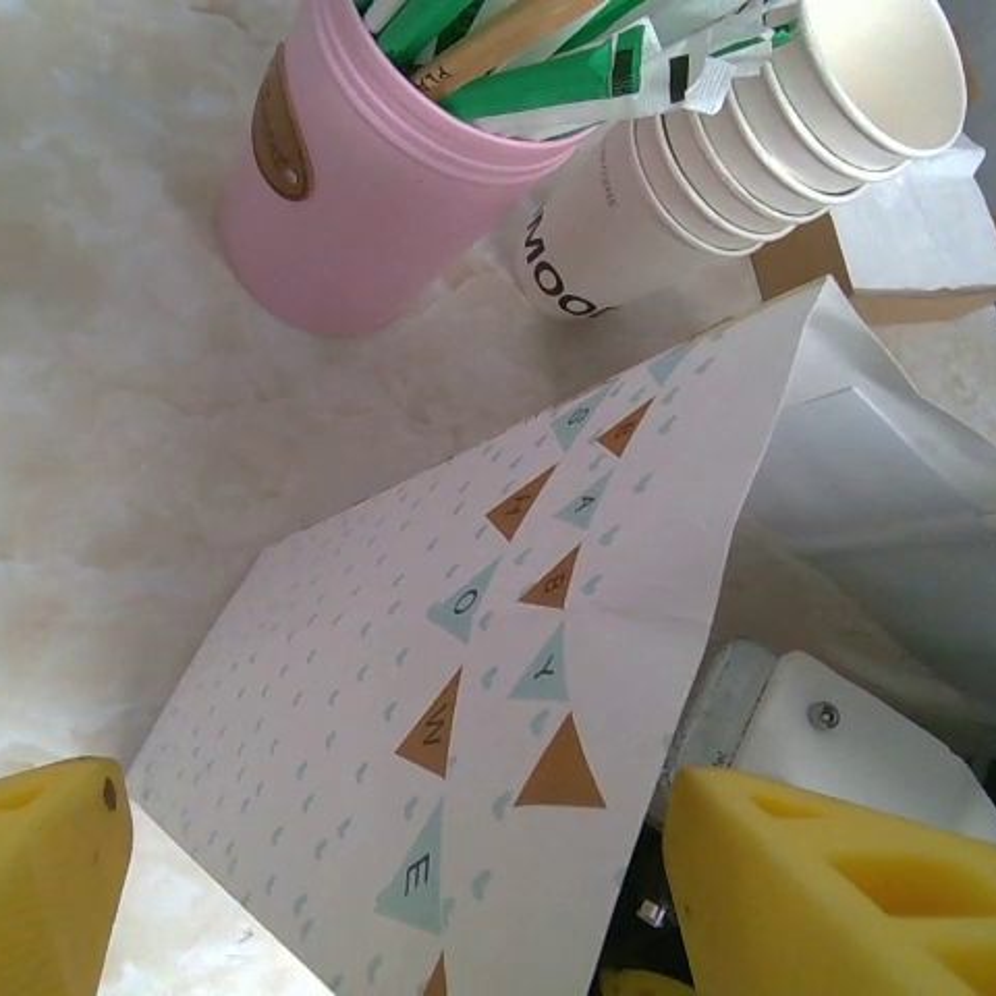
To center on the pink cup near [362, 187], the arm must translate left.
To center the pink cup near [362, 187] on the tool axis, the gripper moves 1.3 centimetres to the left and 4.7 centimetres up.
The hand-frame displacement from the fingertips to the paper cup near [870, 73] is 16.6 centimetres to the right, 8.4 centimetres up and 25.6 centimetres forward.
